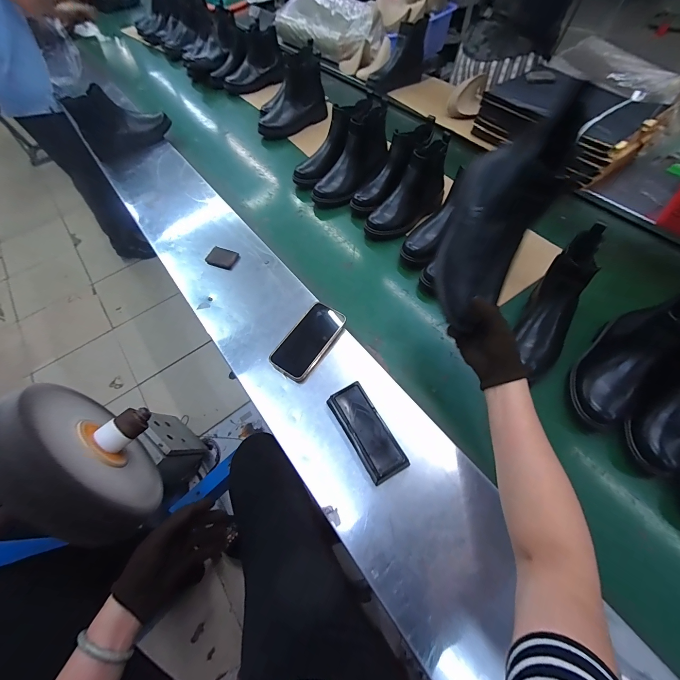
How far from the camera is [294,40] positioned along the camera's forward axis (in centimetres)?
134.3

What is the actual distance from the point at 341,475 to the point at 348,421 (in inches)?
3.43

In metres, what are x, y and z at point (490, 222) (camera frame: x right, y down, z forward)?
(0.199, -0.155, 0.400)

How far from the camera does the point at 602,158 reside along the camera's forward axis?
70.9cm

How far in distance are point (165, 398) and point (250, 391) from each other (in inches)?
40.15

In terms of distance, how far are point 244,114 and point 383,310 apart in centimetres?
118.6

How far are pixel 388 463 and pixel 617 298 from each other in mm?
653

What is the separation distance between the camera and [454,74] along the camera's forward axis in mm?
1096

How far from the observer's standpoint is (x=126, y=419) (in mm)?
467

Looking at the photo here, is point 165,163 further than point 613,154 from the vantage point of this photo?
Yes

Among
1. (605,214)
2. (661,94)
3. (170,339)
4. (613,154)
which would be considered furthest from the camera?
(170,339)

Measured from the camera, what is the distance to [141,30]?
1677 millimetres

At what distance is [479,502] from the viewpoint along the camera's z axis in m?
0.456

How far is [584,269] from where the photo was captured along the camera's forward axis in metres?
0.508

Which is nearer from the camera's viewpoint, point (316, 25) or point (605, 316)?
point (605, 316)

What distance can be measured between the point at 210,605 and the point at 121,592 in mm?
906

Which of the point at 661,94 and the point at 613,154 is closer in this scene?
the point at 613,154

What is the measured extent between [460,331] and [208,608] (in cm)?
122.2

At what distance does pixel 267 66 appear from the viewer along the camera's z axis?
123.8 centimetres

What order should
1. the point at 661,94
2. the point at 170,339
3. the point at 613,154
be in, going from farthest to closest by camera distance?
the point at 170,339, the point at 661,94, the point at 613,154

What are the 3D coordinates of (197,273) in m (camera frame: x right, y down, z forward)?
(-0.338, -0.159, 0.721)

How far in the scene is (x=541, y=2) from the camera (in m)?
0.783

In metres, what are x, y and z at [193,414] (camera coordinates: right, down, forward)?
(-0.632, 0.321, 1.303)
